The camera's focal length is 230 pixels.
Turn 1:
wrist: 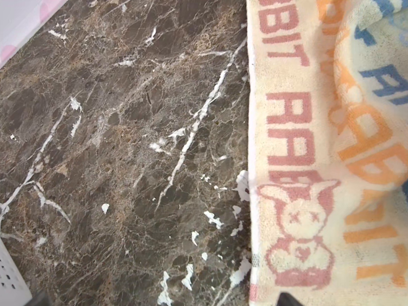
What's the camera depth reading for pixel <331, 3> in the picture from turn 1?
312 mm
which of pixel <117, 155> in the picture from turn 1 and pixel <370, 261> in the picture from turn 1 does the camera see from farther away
pixel <117, 155> in the picture from turn 1
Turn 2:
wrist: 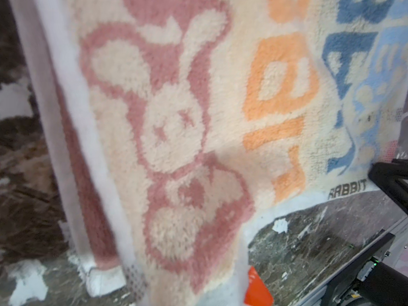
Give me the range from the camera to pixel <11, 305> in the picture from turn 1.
166 mm
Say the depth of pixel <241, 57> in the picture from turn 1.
297 mm
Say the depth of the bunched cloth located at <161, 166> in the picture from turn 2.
89 mm
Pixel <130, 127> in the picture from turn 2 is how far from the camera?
79 mm
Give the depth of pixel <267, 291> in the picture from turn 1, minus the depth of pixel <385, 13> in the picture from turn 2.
36 mm
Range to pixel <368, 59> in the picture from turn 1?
286 mm
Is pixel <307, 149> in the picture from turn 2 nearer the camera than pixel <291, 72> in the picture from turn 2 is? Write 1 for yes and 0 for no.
0
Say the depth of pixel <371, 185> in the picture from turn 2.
238 mm
